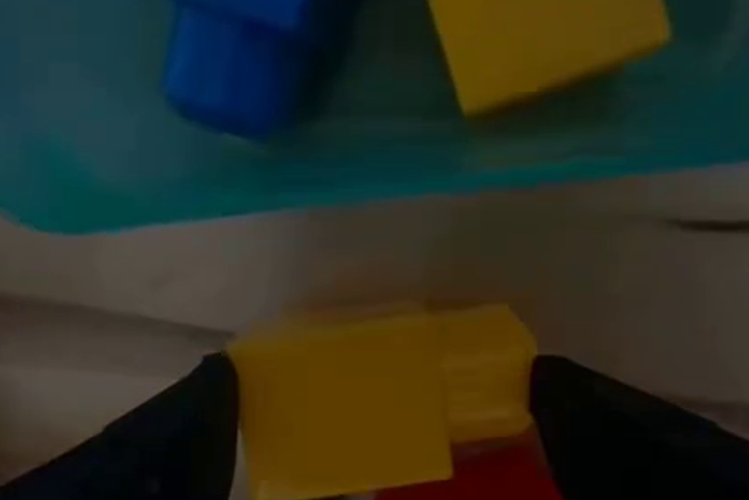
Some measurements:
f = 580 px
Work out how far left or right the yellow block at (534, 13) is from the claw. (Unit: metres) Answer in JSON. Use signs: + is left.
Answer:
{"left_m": -0.018}
